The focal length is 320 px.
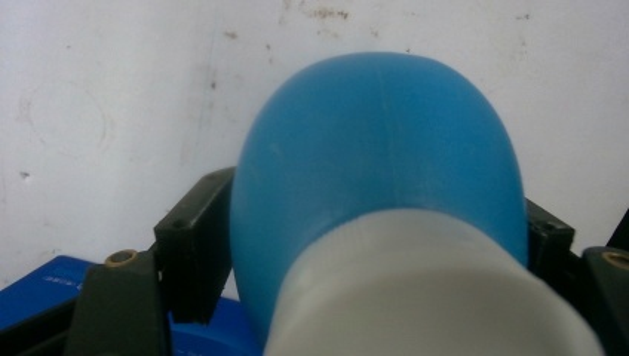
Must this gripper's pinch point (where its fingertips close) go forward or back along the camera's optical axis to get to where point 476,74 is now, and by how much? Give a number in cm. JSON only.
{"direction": "forward", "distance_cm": 8.4}

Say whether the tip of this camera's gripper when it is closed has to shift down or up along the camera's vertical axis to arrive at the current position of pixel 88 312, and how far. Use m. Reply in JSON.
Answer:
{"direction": "down", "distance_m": 0.020}

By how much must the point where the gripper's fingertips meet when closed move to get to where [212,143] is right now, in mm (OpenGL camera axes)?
(-77, 31, -98)

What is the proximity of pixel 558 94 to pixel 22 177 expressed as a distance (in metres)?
0.359

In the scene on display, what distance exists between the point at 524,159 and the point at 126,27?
10.43 inches

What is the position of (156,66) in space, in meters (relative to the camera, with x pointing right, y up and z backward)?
(-0.098, 0.070, -0.199)

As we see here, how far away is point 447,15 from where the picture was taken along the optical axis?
0.189 meters

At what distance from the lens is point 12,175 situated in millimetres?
221

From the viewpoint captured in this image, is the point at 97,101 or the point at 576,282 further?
the point at 97,101

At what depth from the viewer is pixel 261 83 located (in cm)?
20.1

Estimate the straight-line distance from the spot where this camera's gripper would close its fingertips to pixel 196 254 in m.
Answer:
0.051

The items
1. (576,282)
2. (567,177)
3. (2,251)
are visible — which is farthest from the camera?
(2,251)

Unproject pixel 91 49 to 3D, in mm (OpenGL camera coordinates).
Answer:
(-138, 79, -197)

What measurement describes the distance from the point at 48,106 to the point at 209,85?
108 millimetres

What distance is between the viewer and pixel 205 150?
0.700 feet

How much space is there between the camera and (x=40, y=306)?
7.72 inches

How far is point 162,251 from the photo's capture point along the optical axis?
86mm

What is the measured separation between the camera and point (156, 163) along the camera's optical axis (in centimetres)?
21.6

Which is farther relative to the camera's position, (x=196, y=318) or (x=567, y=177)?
(x=567, y=177)

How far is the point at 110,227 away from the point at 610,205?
0.351 metres

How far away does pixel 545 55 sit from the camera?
19.4 cm

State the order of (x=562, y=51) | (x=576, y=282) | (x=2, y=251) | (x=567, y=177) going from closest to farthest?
(x=576, y=282), (x=562, y=51), (x=567, y=177), (x=2, y=251)

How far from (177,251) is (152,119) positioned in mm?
152

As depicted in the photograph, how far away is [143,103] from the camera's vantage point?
0.674ft

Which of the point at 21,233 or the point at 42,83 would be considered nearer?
the point at 42,83

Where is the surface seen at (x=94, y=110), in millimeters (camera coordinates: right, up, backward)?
(-143, 44, -207)
